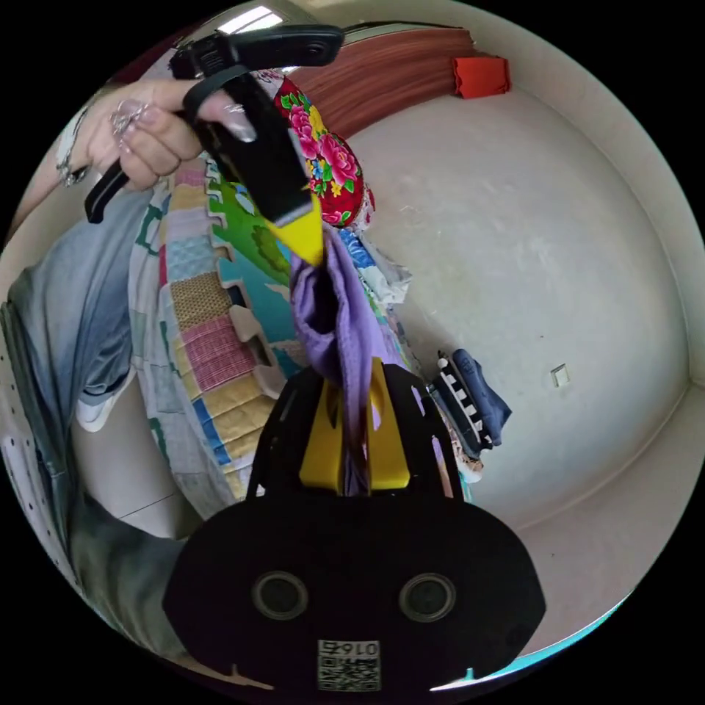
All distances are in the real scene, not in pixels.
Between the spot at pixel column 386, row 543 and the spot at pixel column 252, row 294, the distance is 36 centimeters.
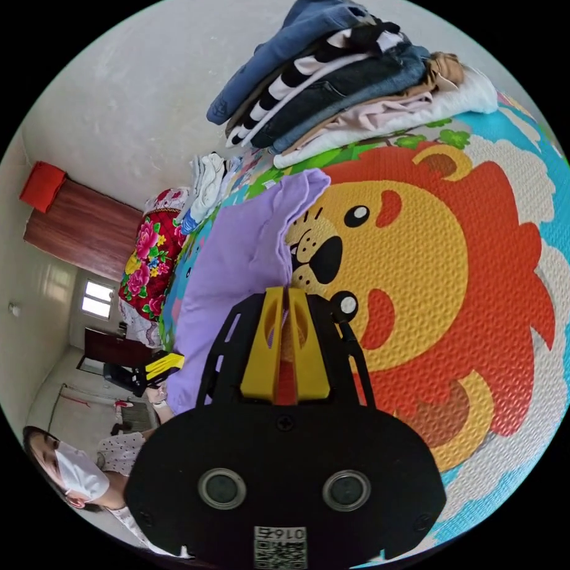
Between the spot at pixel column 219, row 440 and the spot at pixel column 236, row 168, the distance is 115 centimeters.
